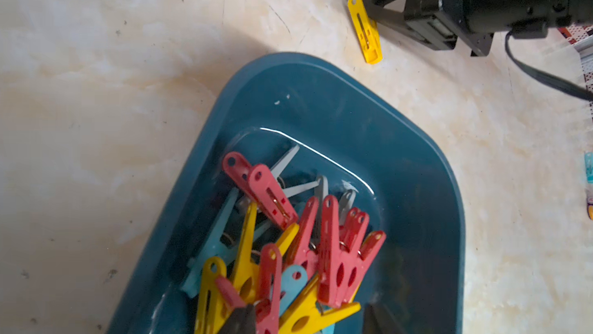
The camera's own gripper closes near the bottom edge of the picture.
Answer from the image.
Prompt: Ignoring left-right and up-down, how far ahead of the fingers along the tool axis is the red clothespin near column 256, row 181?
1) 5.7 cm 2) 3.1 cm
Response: 1

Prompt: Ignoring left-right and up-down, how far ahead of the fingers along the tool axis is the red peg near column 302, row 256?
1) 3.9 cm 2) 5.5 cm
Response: 2

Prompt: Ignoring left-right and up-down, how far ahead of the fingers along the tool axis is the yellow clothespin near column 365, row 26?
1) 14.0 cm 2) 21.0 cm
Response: 2

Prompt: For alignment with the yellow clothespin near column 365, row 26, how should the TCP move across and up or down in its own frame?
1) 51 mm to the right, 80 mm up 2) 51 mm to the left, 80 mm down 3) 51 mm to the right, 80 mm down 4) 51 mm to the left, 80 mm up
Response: 1

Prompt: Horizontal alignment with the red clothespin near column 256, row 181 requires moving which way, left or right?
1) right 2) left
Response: 2

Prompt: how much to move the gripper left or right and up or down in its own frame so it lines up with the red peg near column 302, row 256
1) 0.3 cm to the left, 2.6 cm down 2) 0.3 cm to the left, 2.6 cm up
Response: 1

